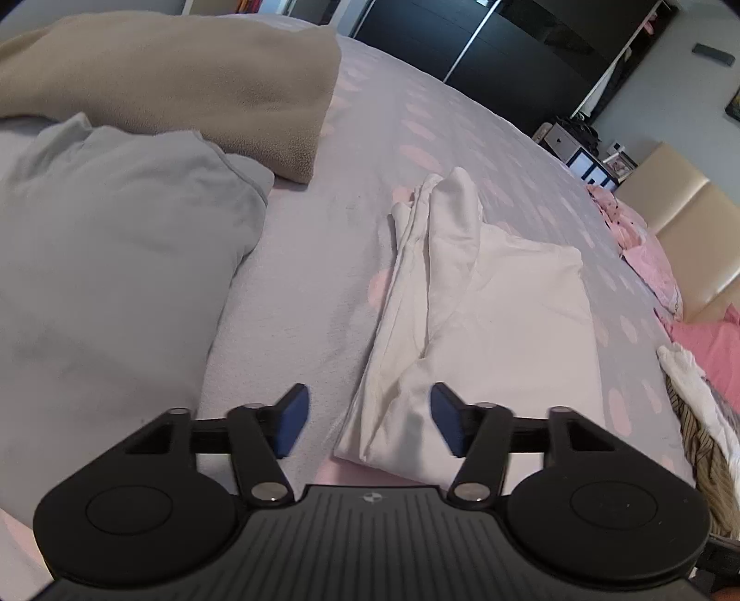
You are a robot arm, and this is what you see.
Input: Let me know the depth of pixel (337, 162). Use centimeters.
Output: 35.7 centimeters.
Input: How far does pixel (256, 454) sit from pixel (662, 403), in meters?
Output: 0.677 meters.
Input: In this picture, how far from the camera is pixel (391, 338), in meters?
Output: 0.230 meters.
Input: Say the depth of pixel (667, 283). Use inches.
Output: 35.0 inches.
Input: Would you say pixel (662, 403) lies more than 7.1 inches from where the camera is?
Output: Yes.
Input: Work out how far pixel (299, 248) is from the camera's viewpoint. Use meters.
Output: 0.251 meters.
